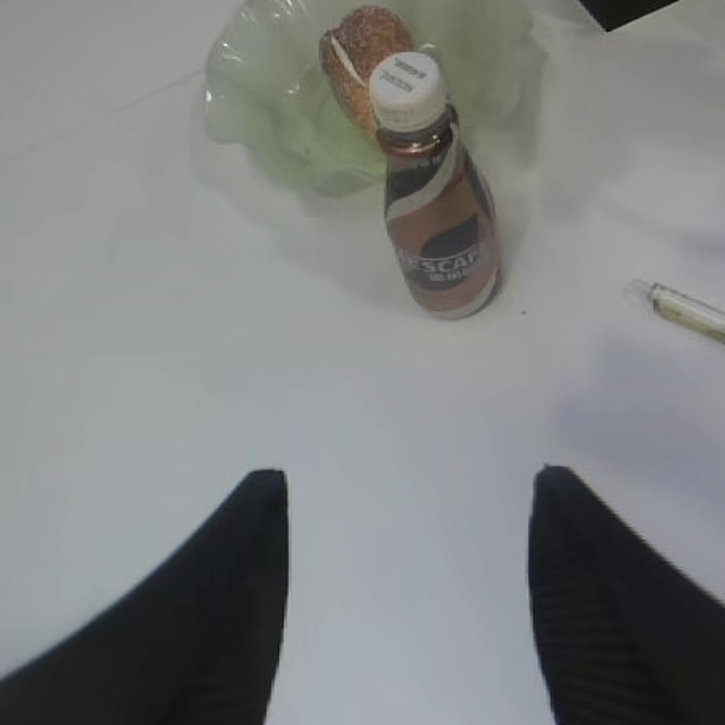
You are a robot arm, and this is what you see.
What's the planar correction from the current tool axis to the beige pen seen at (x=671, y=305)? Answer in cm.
14.6 centimetres to the right, then 7.2 centimetres down
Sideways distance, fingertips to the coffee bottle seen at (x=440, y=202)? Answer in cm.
1.8 centimetres to the right
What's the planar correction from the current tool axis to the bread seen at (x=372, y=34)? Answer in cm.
1.9 centimetres to the left, then 6.4 centimetres up
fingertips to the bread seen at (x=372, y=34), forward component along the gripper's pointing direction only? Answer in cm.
around 42.3 centimetres
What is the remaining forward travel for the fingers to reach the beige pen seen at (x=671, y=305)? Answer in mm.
around 297 millimetres
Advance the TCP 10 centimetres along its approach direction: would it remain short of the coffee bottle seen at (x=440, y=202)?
yes
